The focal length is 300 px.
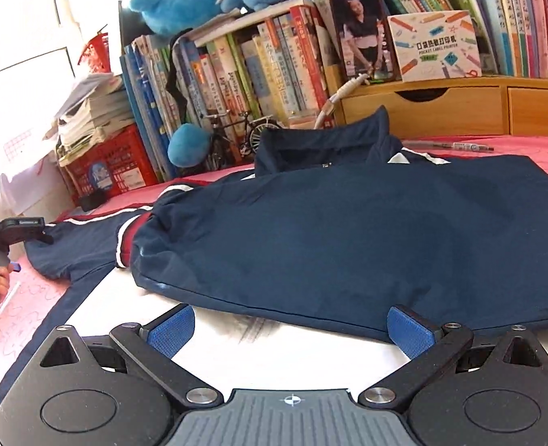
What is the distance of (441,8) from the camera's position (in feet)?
1.03

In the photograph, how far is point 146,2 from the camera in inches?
15.07

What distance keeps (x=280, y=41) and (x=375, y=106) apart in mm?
181

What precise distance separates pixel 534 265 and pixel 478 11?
388 millimetres

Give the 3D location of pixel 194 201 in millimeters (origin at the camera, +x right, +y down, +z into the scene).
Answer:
(-86, -23, 324)

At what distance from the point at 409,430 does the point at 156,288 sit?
21.7cm

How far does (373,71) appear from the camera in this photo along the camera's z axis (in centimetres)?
38.0

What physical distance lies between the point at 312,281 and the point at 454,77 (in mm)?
333

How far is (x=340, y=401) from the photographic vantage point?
53 millimetres

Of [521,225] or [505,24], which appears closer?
[521,225]

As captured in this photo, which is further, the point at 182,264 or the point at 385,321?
the point at 182,264

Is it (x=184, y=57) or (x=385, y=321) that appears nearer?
(x=385, y=321)

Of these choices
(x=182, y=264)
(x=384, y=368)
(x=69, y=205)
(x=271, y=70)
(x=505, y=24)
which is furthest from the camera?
(x=69, y=205)

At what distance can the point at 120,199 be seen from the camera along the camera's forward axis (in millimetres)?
590

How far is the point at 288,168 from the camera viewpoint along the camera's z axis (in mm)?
386

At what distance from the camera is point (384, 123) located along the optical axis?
0.31 metres

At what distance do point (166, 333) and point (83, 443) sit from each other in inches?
2.53

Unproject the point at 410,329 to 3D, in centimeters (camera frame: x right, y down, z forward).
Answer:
(5.0, 3.9, 10.0)

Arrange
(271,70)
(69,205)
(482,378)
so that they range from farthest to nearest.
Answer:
(69,205) → (271,70) → (482,378)

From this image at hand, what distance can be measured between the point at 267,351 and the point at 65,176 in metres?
0.79

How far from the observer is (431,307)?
0.14 meters

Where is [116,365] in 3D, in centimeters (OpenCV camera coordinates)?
(-4.9, 4.3, 7.7)

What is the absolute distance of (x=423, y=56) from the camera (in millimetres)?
313
